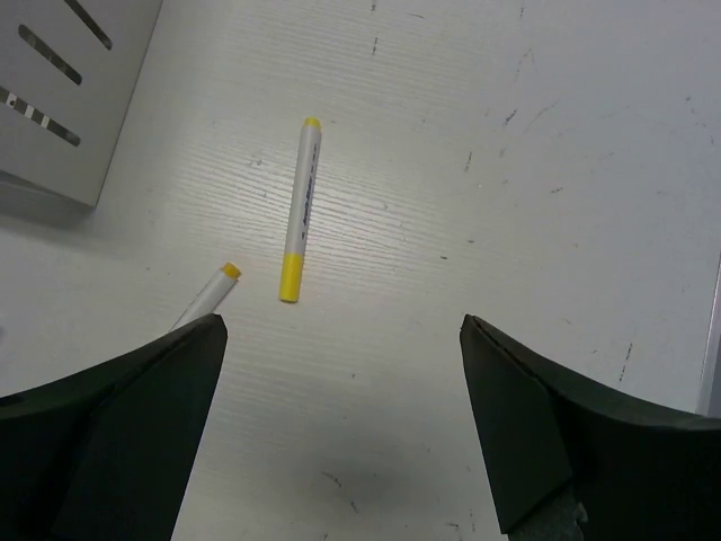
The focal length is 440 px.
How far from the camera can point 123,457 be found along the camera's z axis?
0.088 m

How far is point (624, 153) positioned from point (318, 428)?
284mm

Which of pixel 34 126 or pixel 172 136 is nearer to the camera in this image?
pixel 34 126

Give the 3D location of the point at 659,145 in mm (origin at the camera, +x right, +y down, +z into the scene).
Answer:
(212, -93, 309)

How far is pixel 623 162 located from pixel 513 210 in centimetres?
8.8

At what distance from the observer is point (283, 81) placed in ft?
0.991

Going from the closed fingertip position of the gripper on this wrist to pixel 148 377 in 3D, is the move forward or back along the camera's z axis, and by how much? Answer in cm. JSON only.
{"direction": "back", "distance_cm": 5.2}

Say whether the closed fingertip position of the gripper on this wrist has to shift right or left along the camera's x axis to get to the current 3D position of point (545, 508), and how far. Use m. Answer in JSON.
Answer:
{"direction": "right", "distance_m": 0.042}

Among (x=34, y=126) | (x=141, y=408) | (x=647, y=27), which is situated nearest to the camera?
(x=141, y=408)

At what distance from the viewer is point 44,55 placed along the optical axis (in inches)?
8.49

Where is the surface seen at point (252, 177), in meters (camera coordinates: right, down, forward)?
(-0.073, -0.067, 0.296)

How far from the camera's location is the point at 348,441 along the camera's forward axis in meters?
0.286

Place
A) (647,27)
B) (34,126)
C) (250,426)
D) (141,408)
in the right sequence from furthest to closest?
(647,27)
(250,426)
(34,126)
(141,408)

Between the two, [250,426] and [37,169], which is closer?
[37,169]

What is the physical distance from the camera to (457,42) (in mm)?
309

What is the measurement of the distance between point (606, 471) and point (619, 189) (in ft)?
0.968

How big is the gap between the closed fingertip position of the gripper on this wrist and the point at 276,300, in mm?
150

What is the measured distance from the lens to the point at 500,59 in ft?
1.016

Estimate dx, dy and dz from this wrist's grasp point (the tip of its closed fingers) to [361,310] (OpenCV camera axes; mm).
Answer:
(6, 5, 143)

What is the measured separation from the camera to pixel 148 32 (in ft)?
0.964

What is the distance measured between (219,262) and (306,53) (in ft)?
0.512

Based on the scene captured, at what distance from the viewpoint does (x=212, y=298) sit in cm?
28.7

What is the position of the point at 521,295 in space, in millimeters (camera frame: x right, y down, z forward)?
(108, 13, 297)

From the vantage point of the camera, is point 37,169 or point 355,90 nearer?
point 37,169

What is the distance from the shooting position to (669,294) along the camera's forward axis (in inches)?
11.84

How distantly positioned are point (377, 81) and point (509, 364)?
25.5cm

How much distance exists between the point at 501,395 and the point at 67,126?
0.265m
